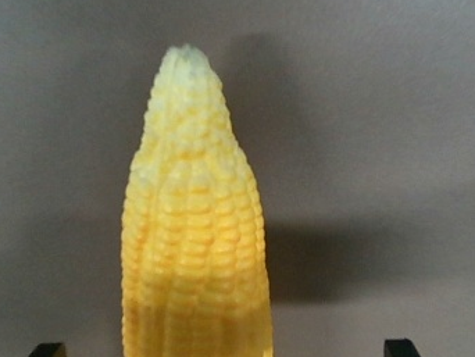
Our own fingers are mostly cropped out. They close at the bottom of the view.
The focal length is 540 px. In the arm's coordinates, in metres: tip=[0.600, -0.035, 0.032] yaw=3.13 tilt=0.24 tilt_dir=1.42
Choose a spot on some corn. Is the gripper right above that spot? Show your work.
Corn: pixel (196, 325)
Spot straight below the gripper: (227, 349)
Gap right in the picture ≈ -0.007 m
Gap up in the picture ≈ 0.019 m
Picture right, in the arm's axes = (cos(yaw), sin(yaw)) = (cos(3.13), sin(3.13)) = (-1.000, 0.012)
Picture up, in the arm's axes = (-sin(yaw), cos(yaw)) = (-0.012, -1.000)
Move = gap right × picture right + gap up × picture up = -0.007 × (-1.000, 0.012) + 0.019 × (-0.012, -1.000) = (0.007, -0.019) m
Target = tip + move = (0.600, -0.035) + (0.007, -0.019) = (0.607, -0.054) m
Distance to move = √(0.007² + (-0.019)²) = 0.02025 m
Lined up (within 0.02 m)? 0.02025 ≥ 0.02, so no
